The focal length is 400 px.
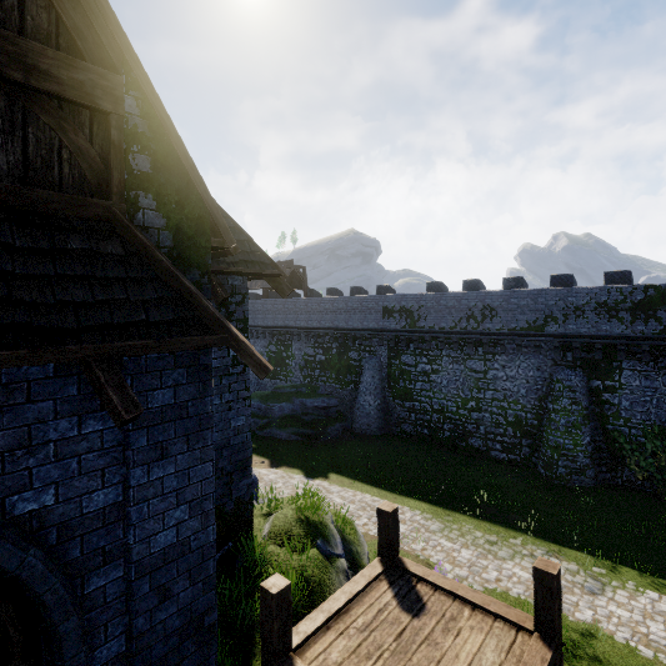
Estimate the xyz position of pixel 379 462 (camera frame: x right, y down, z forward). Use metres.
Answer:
(2.80, 7.71, 24.54)

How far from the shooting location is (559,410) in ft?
70.6

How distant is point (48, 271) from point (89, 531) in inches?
95.6

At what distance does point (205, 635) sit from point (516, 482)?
66.2 ft

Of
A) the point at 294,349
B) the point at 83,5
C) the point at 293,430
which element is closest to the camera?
the point at 83,5

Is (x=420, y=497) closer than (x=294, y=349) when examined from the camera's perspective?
Yes

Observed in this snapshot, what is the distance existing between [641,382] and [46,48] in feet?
82.2

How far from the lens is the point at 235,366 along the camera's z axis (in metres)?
8.58

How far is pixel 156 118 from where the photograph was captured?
13.4 feet

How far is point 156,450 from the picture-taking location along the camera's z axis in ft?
14.0

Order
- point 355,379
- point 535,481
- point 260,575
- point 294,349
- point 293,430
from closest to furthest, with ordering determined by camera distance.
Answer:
1. point 260,575
2. point 535,481
3. point 293,430
4. point 355,379
5. point 294,349

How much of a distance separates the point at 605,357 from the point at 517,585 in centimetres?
1313

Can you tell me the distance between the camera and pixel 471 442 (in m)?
26.3

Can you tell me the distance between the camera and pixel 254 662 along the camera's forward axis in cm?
642

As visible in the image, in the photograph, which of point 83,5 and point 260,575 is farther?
point 260,575

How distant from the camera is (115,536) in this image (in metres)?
4.07

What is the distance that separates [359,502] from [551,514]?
8458 mm

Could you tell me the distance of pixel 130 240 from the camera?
3861 mm

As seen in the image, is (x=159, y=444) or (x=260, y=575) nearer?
(x=159, y=444)

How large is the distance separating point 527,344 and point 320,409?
15.2m

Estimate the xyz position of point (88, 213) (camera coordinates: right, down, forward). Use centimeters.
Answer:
(-227, -112, 368)

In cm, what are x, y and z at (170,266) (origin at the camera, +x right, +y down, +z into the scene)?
(-158, -66, 389)

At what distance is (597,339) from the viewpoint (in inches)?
820
